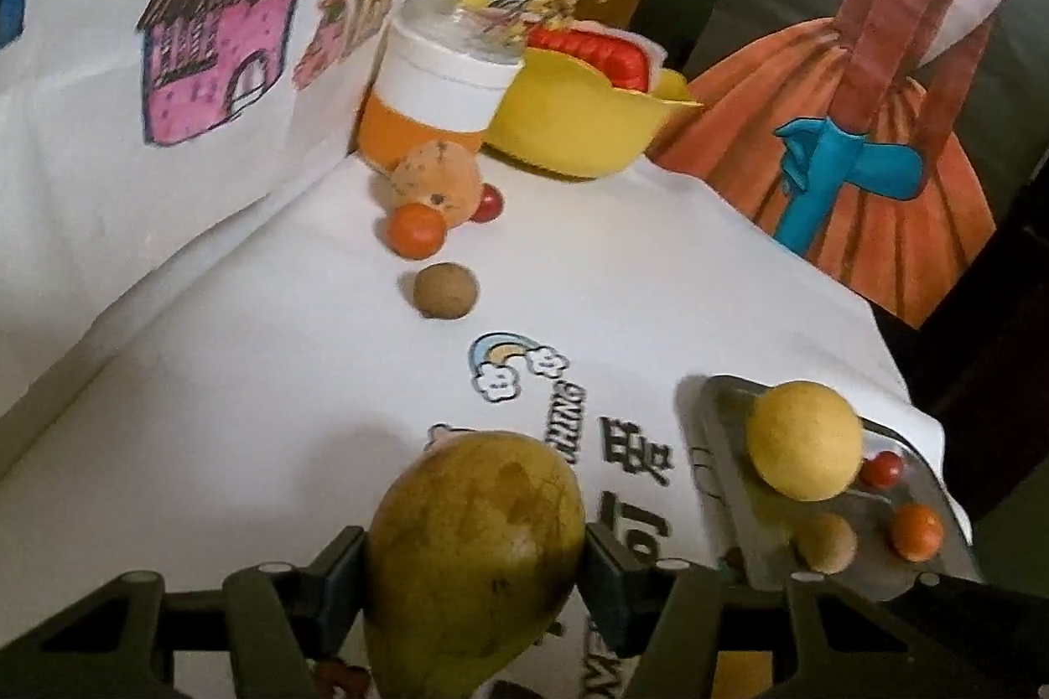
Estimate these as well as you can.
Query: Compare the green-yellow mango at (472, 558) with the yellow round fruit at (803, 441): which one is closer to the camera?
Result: That would be the green-yellow mango.
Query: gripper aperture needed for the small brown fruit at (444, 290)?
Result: The small brown fruit at (444, 290): about 3.0 cm.
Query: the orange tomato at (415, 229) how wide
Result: About 3.0 cm.
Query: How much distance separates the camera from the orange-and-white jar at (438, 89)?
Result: It's 32.7 cm away.
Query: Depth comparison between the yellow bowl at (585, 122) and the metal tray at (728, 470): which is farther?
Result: Probably the yellow bowl.
